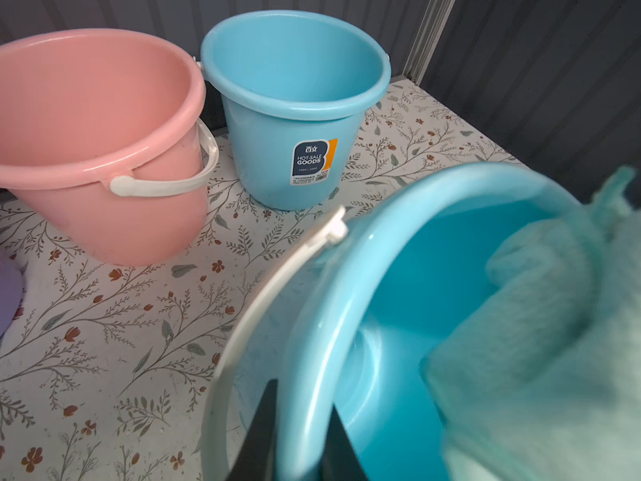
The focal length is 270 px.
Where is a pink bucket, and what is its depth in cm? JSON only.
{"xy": [63, 119], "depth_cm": 30.7}
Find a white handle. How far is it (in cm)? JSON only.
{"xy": [127, 186], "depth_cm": 20.3}
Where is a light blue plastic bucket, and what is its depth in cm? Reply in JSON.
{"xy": [298, 71], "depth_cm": 39.7}
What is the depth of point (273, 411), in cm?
7.7
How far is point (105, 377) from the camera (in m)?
0.282
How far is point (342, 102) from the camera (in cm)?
26.4
